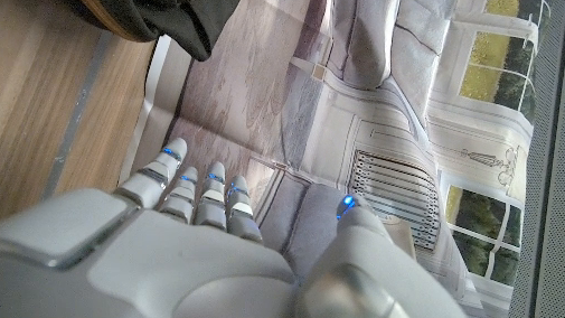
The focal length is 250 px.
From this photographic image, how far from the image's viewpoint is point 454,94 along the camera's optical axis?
0.66m

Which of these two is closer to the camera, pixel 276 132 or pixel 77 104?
pixel 77 104

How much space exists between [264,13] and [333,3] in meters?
0.17

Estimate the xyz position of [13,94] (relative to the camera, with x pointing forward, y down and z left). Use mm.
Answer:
(141, -39, 177)

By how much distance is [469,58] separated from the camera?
667 mm

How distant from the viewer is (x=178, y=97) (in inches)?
15.46

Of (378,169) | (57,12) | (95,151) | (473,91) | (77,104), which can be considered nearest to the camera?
(57,12)

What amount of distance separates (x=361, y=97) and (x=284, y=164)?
209mm

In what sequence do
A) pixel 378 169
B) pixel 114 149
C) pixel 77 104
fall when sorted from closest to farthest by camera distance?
pixel 77 104
pixel 114 149
pixel 378 169

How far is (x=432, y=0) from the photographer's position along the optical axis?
68.4 cm

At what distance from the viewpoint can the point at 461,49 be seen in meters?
0.67

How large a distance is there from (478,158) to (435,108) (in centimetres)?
14.0

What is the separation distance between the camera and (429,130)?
652mm

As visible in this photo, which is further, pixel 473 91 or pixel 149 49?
pixel 473 91

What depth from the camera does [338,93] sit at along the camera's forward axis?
1.729ft

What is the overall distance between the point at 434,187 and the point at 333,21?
37.1cm

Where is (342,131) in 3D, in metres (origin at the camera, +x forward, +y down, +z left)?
(0.522, -0.050, -0.117)

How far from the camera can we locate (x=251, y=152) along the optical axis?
44.9cm

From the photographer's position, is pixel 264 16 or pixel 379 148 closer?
pixel 264 16

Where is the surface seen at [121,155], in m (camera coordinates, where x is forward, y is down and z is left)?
(0.359, -0.006, 0.254)

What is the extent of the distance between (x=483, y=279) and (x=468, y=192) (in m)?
0.18

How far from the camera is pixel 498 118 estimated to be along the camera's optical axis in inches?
25.40

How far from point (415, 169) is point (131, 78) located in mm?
520
